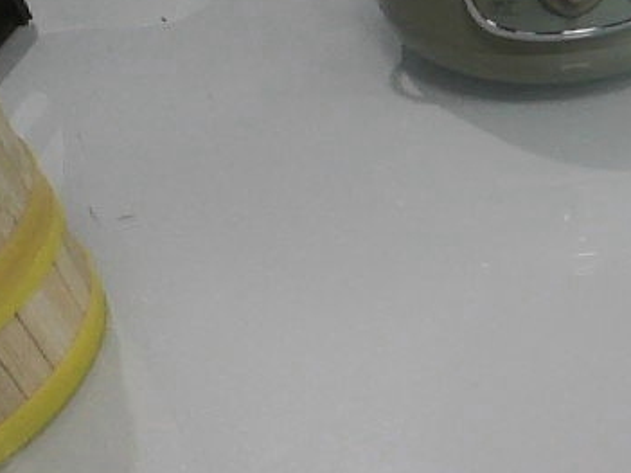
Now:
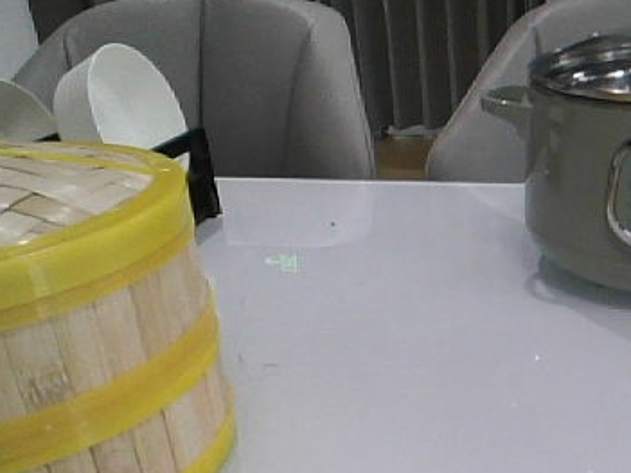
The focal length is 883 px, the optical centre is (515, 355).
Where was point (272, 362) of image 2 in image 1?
[129, 212]
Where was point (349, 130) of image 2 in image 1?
out of view
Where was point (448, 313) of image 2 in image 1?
[312, 128]
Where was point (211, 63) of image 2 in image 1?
out of view
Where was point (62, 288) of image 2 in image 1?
out of view
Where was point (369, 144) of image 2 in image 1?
out of view
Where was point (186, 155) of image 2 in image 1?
out of view
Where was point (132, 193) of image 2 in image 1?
out of view
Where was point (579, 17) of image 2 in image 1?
out of view
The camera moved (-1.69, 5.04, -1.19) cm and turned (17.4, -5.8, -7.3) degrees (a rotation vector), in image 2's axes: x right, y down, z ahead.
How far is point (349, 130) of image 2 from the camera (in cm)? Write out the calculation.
Same point in image 1: out of view, so can't triangulate
Depth: about 93.2 cm
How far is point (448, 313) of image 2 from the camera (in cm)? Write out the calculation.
Same point in image 1: (312, 128)
Lens distortion: small
Corrected for the turn = (312, 128) rotated by (-17.4, 5.8, 7.3) degrees = (422, 385)
Shift in y = 385 - 313 = 72 px
Pixels from centre = 385 - 355 = 30 px
Depth = (focal length * move down - pixels from centre * move ahead) / shift = (883 * 5.04 - 30 * (-1.19)) / 72 = (4450.32 - (-35.7)) / 72 = 4486.02 / 72 = 62.3 cm
